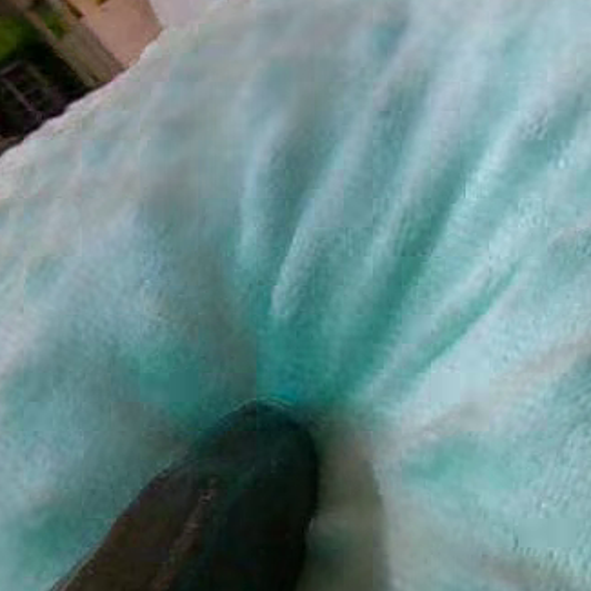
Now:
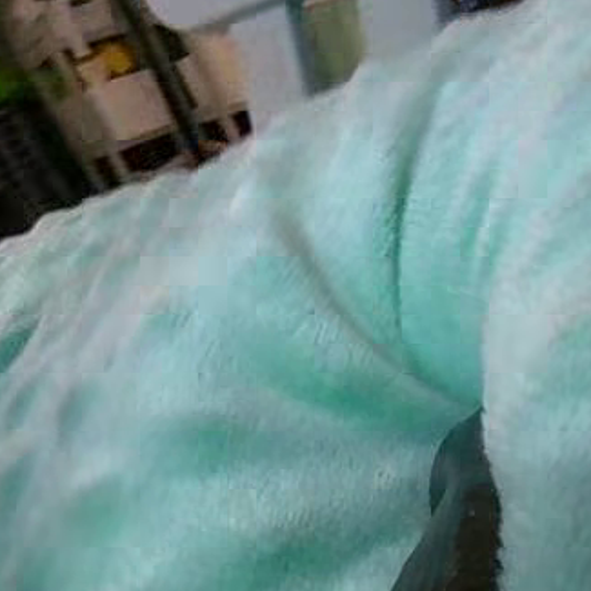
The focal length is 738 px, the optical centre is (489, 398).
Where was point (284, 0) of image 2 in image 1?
out of view
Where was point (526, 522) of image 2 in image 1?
moved
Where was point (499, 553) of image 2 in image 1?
moved
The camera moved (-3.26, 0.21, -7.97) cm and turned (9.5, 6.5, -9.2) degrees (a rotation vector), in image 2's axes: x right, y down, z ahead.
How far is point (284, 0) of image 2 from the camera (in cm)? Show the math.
In image 1: out of view, so can't triangulate
Depth ≈ 37.6 cm
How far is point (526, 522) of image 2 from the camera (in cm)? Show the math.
In image 1: it moved, so can't triangulate
Depth ≈ 6.2 cm
